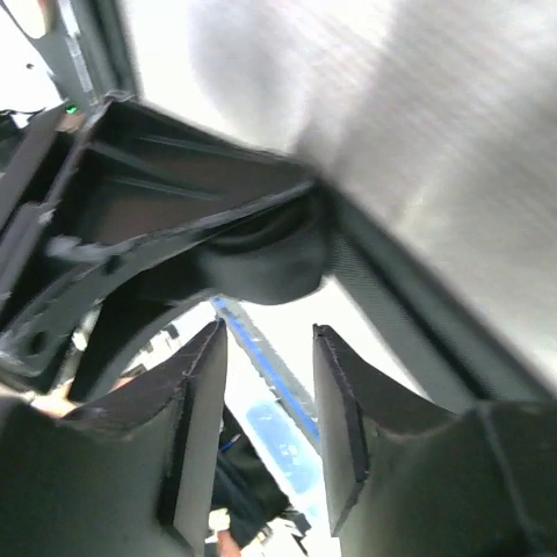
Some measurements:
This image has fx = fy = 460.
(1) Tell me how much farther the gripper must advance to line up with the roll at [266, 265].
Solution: 3.0 centimeters.
